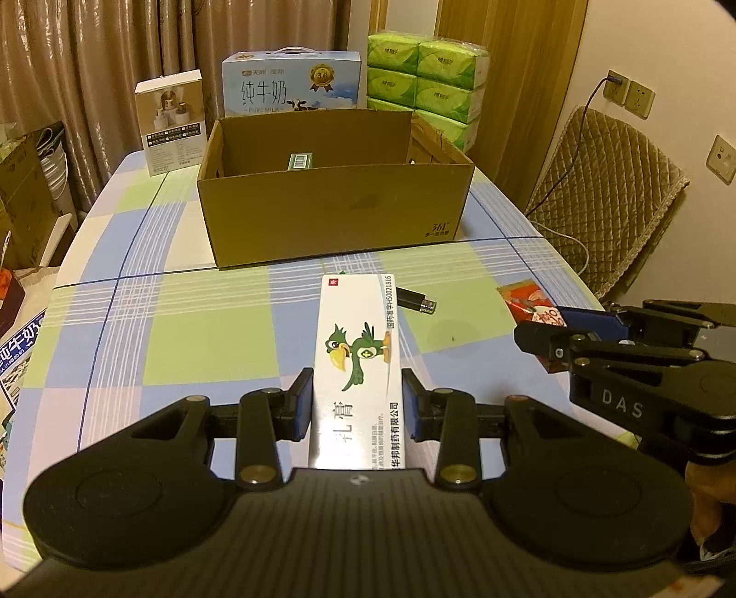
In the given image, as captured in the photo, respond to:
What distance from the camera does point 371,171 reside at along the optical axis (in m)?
0.367

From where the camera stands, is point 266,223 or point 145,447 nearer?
point 145,447

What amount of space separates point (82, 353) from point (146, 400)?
122 mm

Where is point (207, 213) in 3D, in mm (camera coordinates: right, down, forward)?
(-170, -89, 351)

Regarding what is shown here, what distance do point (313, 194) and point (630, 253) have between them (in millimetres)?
791

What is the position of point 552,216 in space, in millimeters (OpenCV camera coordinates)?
(592, -236, 917)

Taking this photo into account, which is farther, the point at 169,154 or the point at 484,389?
the point at 169,154

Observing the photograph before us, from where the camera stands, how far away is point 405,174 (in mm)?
380

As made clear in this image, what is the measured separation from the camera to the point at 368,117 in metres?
0.516

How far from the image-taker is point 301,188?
361 mm

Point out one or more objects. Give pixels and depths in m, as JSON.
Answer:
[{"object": "box", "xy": [336, 207], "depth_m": 0.393}, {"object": "long white carton", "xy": [357, 350], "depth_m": 0.148}, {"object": "lighter", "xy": [413, 300], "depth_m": 0.394}, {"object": "table", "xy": [193, 331], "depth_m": 0.345}]

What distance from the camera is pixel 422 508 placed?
0.168 feet

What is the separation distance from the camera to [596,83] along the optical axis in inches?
27.08

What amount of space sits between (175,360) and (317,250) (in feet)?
0.722

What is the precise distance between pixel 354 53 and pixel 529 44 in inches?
20.07

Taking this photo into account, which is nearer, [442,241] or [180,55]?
[442,241]

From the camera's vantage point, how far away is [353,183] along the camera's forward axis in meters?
0.373

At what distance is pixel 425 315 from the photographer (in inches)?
15.34
